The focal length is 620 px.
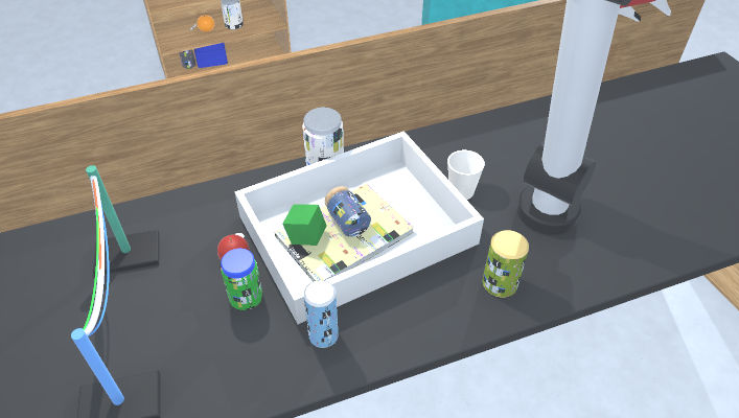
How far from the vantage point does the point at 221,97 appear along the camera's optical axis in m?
1.398

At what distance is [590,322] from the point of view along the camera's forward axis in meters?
1.987

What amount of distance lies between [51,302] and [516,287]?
0.874 metres

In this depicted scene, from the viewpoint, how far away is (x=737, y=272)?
211.1cm

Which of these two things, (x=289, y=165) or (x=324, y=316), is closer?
(x=324, y=316)

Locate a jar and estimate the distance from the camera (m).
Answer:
[322, 135], 1.285 m

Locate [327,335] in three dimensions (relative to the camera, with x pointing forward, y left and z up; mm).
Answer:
(1066, 72, -217)

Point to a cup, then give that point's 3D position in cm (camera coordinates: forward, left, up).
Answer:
(465, 165), at (134.4, -20.7, 9.4)

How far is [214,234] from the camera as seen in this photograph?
127.2 cm

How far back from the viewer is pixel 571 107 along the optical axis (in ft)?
3.342

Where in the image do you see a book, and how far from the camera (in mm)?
[345, 248], 1225 mm

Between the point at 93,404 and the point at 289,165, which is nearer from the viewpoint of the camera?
the point at 93,404

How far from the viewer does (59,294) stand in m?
1.169

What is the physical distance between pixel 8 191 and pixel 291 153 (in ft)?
2.153

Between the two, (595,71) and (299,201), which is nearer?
(595,71)

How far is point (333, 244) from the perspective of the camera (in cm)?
123.2

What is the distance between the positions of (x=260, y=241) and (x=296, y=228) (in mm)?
72

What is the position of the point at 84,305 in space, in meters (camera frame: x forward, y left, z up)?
(1.151, 0.535, -0.181)

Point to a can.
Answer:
(321,314)

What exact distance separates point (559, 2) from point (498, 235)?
77.3 centimetres

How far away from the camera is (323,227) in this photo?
1232 mm
